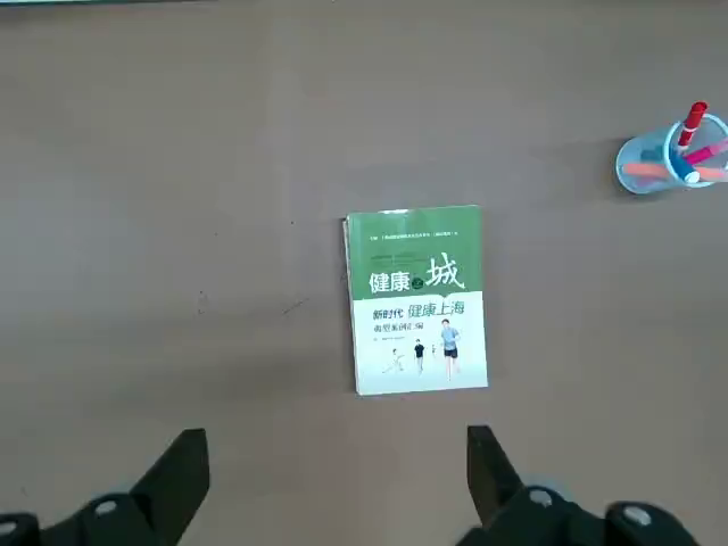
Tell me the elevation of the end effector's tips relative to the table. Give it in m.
The drop is 0.459 m.
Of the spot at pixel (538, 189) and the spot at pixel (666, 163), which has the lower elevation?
It's the spot at pixel (538, 189).
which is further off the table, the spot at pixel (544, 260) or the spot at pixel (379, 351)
The spot at pixel (379, 351) is higher.
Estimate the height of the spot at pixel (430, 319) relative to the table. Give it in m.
Its height is 0.045 m.
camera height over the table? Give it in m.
The camera is at 0.612 m.
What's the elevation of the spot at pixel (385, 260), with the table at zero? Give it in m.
Its height is 0.046 m.
